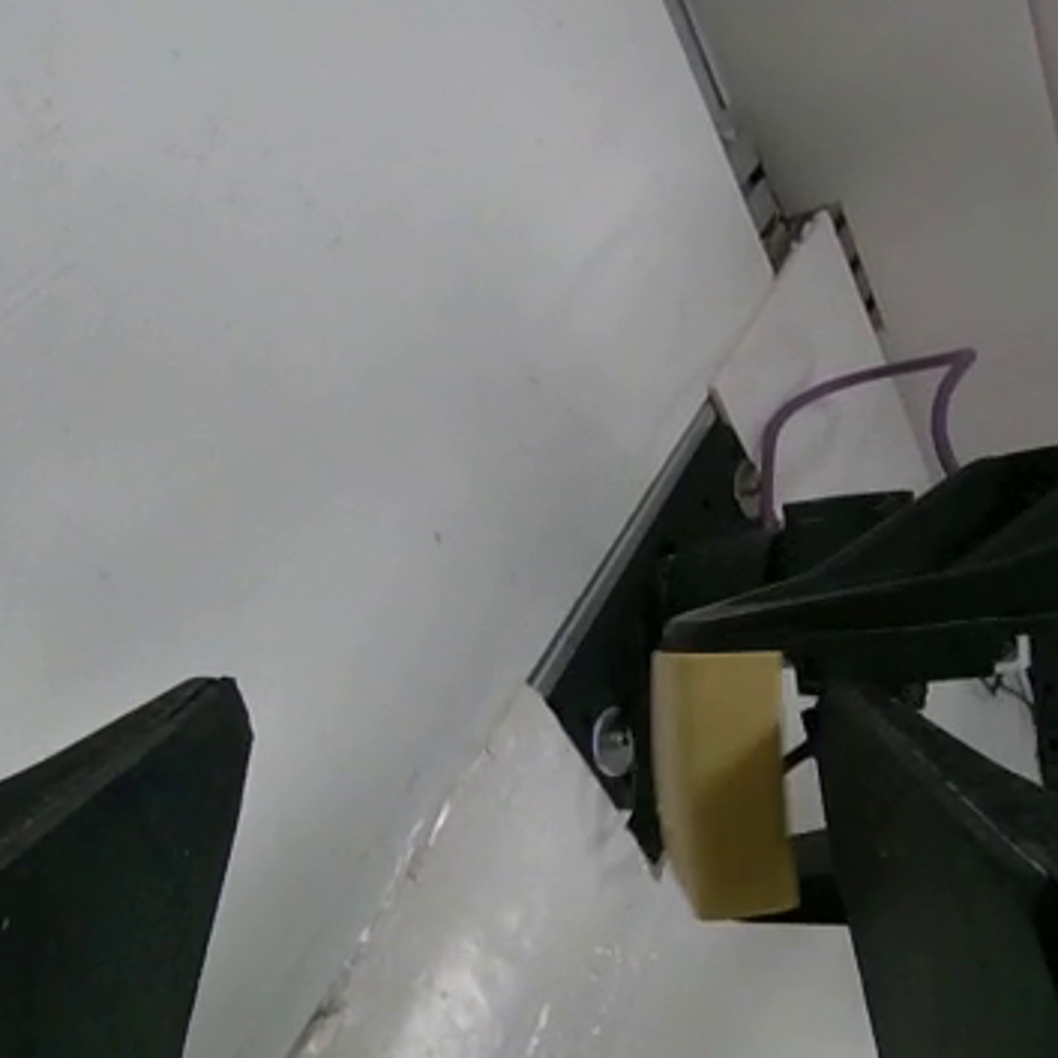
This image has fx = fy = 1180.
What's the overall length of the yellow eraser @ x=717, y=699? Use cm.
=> approximately 3.2 centimeters
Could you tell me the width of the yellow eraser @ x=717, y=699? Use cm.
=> approximately 1.6 centimeters
